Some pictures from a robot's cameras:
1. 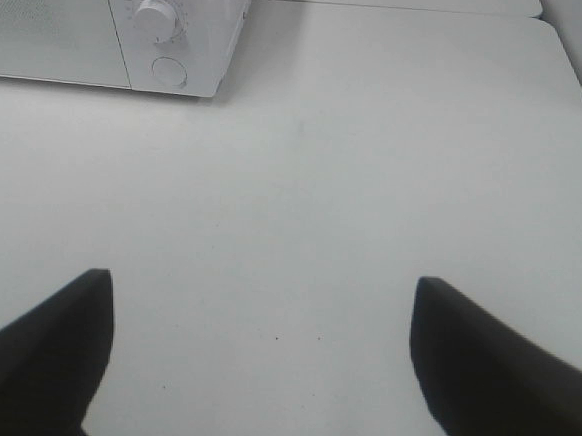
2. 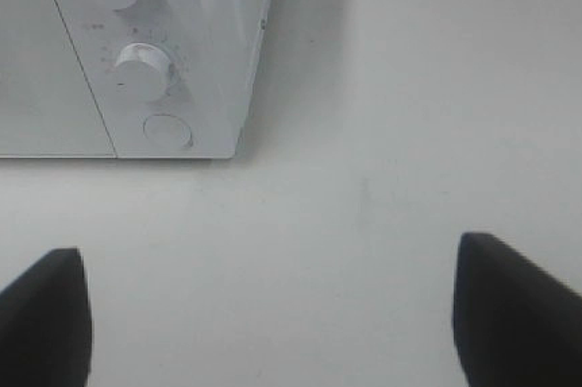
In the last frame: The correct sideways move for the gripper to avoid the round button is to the right.
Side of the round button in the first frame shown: left.
